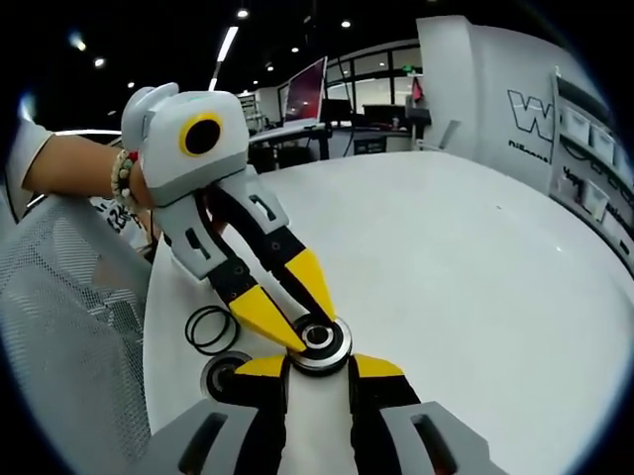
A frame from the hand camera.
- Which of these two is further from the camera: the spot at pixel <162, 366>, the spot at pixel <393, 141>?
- the spot at pixel <393, 141>
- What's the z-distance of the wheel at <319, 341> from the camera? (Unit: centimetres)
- 12.1 cm
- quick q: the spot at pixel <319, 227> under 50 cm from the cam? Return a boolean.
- true
